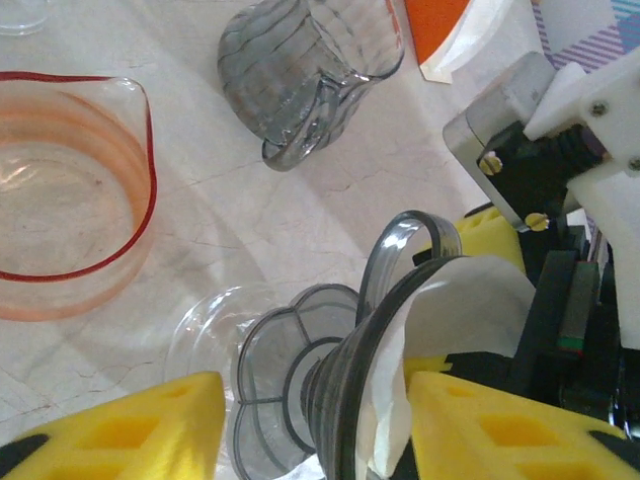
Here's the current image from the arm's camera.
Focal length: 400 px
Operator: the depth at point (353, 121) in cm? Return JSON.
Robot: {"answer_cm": 34.7}
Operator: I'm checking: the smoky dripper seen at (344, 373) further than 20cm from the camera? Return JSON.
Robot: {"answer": false}
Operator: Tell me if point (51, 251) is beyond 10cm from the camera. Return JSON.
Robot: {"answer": true}
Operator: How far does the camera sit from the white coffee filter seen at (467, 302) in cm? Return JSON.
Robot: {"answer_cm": 12.1}
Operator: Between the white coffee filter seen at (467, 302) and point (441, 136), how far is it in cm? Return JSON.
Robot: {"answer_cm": 33.2}
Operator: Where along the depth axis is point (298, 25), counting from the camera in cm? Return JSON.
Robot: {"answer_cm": 21.8}
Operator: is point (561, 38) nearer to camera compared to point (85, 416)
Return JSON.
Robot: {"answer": false}
